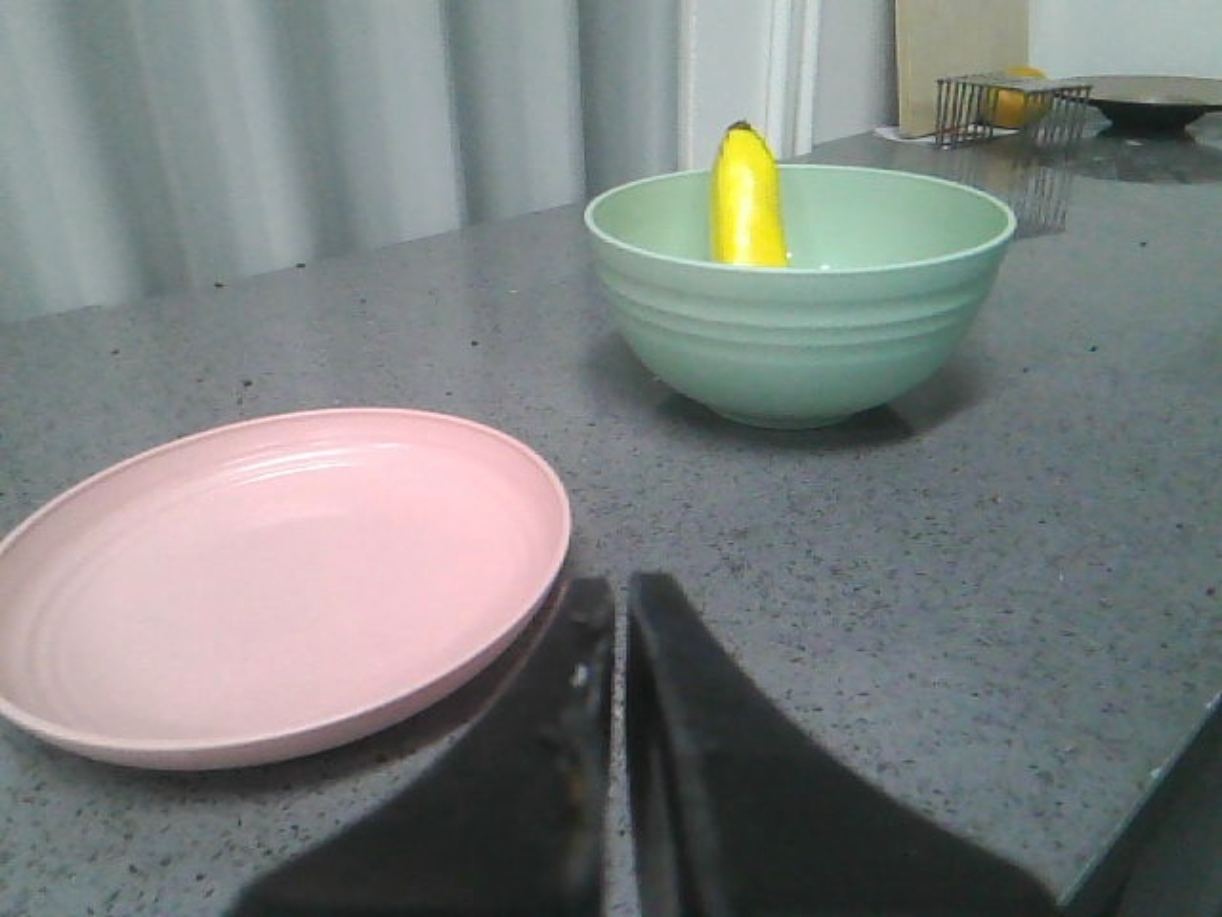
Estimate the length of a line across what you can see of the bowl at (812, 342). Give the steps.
Actual size ~ 16.1 cm
Edge pixels: (608, 296), (986, 296)
Size in the image = 986 - 608 = 378 px
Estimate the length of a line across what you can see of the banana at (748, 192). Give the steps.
Actual size ~ 3.4 cm
Edge pixels: (713, 192), (778, 192)
Size in the image = 778 - 713 = 65 px
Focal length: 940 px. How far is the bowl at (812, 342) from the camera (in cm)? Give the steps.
Distance = focal length * actual size / size in the image = 940 * 16.1 / 378 = 40.0 cm
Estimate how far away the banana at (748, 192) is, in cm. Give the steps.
Distance = focal length * actual size / size in the image = 940 * 3.4 / 65 = 49.2 cm
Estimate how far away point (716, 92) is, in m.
0.942
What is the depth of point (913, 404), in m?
0.475
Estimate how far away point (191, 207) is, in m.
0.681
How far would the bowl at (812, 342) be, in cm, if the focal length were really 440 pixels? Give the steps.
Distance = focal length * actual size / size in the image = 440 * 16.1 / 378 = 18.7 cm
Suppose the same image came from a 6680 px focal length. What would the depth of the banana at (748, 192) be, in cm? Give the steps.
Distance = focal length * actual size / size in the image = 6680 * 3.4 / 65 = 349.4 cm
